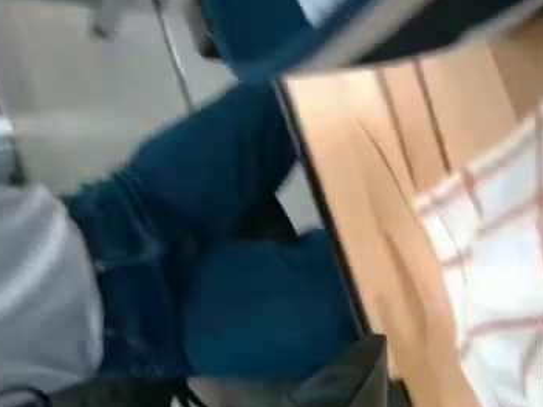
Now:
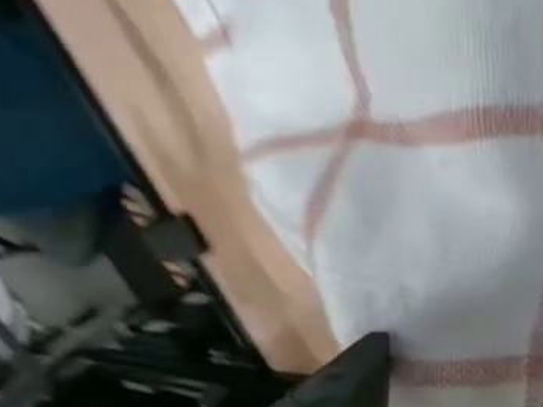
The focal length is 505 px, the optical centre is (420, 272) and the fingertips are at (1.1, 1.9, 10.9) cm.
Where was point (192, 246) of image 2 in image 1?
[400, 405]
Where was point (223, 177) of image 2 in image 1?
[436, 357]
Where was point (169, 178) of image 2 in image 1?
[394, 351]
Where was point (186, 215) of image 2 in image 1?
[400, 380]
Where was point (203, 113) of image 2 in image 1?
[434, 314]
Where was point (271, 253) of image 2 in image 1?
out of view
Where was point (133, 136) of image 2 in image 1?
[376, 321]
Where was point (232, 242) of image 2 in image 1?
out of view
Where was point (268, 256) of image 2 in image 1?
out of view
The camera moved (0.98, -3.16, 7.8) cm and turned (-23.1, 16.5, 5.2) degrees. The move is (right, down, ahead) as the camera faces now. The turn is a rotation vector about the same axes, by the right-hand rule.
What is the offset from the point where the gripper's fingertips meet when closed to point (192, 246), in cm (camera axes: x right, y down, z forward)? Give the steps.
In image 1: (400, 405)
Lens distortion: small
With the camera's turn undone = (400, 405) rotated by (23.1, -16.5, -5.2) degrees = (252, 206)
Parallax in x = 252 − 192 = 60 px
Pixels from centre = 252 − 420 = -168 px
Depth = (focal length × move right − pixels from centre × move ahead) / parallax = (505 × 0.98 − (-168) × 7.8) / 60 = (494.9 − (-1310.4)) / 60 = 1805.3 / 60 = 30.1 cm
Right of the camera = (x − centre x) × depth / focal length = (192 − 420) × 30.1 / 505 = -13.6 cm
Down from the camera = (y − centre y) × depth / focal length = (246 − 272) × 30.1 / 505 = -1.5 cm
From the fingertips = (right, down, depth) − fingertips = (-13.6, -1.5, 30.1) − (1.1, 1.9, 10.9) = (-14.7, -3.4, 19.2) cm
Between the fingers? no
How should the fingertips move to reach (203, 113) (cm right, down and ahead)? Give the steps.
In image 1: (434, 314)
Lens distortion: small
With the camera's turn undone = (434, 314) rotated by (23.1, -16.5, -5.2) degrees = (275, 107)
Parallax in x = 275 − 203 = 72 px
Pixels from centre = 275 − 420 = -145 px
Depth = (focal length × move right − pixels from centre × move ahead) / parallax = (505 × 0.98 − (-145) × 7.8) / 72 = (494.9 − (-1131)) / 72 = 1625.9 / 72 = 22.6 cm
Right of the camera = (x − centre x) × depth / focal length = (203 − 420) × 22.6 / 505 = -9.7 cm
Down from the camera = (y − centre y) × depth / focal length = (113 − 272) × 22.6 / 505 = -7.1 cm
From the fingertips = (right, down, depth) − fingertips = (-9.7, -7.1, 22.6) − (1.1, 1.9, 10.9) = (-10.8, -9.0, 11.7) cm
Between the fingers? no
